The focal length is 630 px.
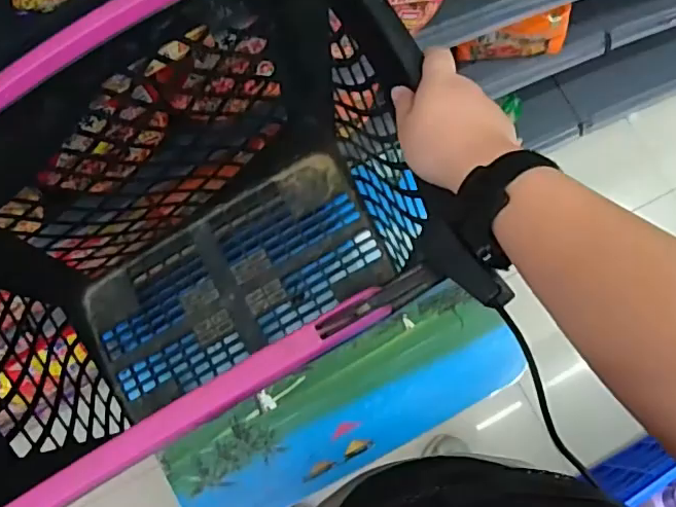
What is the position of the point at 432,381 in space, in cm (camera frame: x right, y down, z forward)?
(13.5, 18.7, 90.4)

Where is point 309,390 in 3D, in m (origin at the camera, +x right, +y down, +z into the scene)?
(-0.046, 0.201, 0.928)

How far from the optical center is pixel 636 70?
136.9 cm

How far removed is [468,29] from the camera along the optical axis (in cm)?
87.8

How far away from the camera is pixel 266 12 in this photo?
2.046 feet

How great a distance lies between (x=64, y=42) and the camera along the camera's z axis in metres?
0.519

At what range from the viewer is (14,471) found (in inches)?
23.59

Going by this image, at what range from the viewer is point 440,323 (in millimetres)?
929

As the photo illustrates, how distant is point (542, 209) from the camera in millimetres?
352

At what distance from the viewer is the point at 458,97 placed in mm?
439

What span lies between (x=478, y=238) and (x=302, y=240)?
54.5 cm

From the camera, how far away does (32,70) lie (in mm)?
516

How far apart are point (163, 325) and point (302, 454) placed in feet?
0.916

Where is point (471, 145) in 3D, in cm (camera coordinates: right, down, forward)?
(8.6, -7.1, 40.6)
